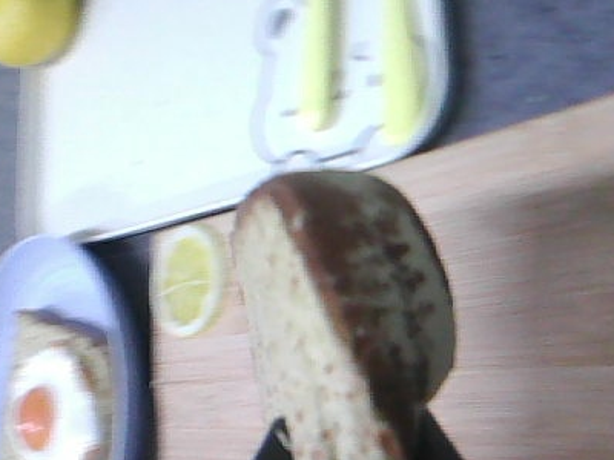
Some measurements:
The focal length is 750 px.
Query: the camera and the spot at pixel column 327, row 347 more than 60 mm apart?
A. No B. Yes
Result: B
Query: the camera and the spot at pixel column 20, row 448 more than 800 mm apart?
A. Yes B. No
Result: B
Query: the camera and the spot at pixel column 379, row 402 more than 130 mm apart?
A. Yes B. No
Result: B
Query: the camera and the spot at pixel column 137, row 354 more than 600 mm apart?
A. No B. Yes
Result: A
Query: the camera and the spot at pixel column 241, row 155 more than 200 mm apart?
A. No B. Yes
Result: B
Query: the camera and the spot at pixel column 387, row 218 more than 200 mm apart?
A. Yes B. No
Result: B
